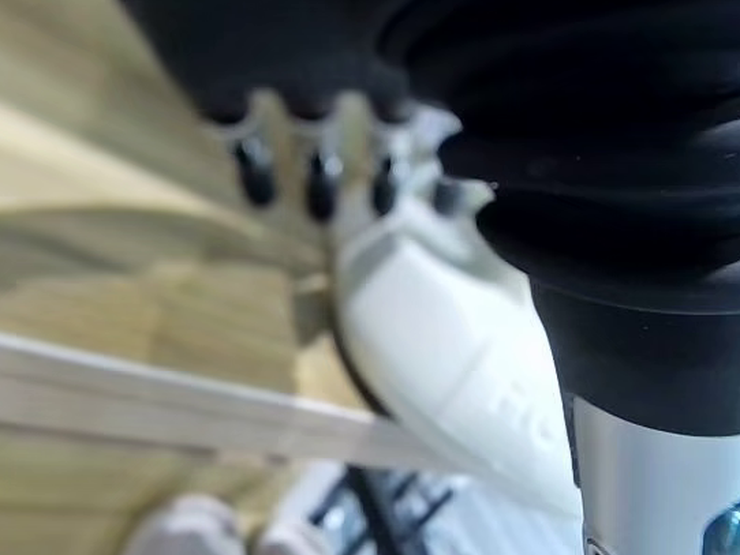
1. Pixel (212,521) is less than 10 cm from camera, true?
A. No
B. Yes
A. No
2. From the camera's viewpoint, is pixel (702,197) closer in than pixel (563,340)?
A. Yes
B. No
A. Yes
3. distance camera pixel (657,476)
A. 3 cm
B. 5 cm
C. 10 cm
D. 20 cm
C. 10 cm
